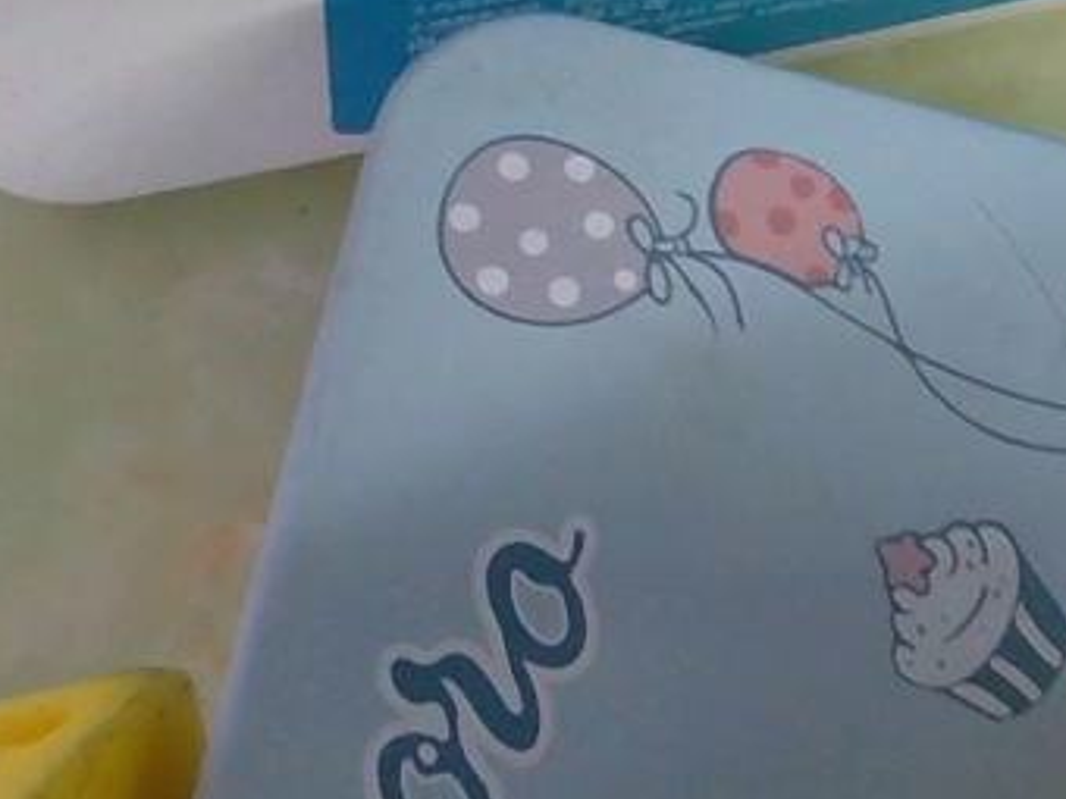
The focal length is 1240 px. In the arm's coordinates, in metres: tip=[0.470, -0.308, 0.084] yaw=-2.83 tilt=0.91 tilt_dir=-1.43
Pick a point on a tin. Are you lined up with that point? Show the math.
Tin: pixel (697, 462)
Going straight down, the gripper lands at: (678, 656)
Offset right in the image: about 0.000 m
Offset up in the image: about 0.014 m
Image right, in the arm's axes = (cos(yaw), sin(yaw)) = (cos(-2.83), sin(-2.83)) = (-0.952, -0.307)
Image up, in the arm's axes = (-sin(yaw), cos(yaw)) = (0.307, -0.952)
Move = offset right * image right + offset up * image up = 0.000 * (-0.952, -0.307) + 0.014 * (0.307, -0.952) = (0.004, -0.013) m
Goal = tip + move = (0.470, -0.308) + (0.004, -0.013) = (0.474, -0.321) m
Length of the move = sqrt(0.004^2 + (-0.013)^2) = 0.014 m
Lined up (within 0.02 m)? 0.014 < 0.02, so yes
